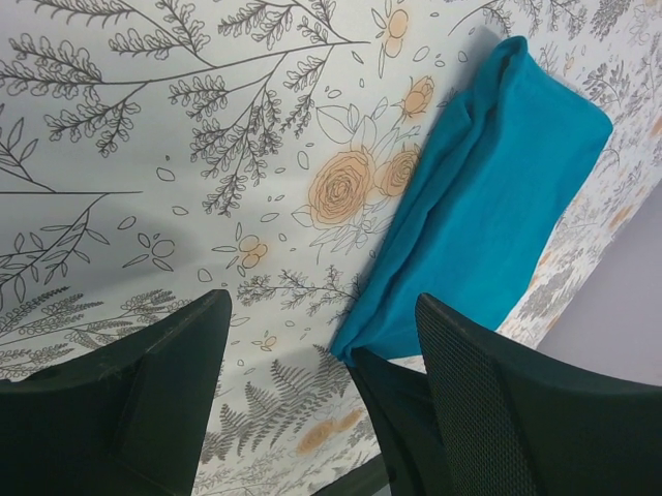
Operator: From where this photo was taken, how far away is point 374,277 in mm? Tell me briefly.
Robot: About 240 mm from the camera.
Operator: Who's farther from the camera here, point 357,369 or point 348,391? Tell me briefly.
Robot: Farther: point 348,391
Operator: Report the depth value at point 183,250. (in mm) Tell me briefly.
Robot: About 155 mm.
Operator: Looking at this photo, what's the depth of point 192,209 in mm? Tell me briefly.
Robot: Close to 147 mm.
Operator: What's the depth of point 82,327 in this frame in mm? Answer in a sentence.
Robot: Point 82,327 sits about 145 mm away.
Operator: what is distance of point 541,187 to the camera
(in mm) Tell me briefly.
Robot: About 277 mm from the camera.
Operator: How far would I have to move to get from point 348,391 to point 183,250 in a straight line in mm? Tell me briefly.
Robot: Just about 219 mm.
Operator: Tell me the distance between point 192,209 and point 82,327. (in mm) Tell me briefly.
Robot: Close to 58 mm.
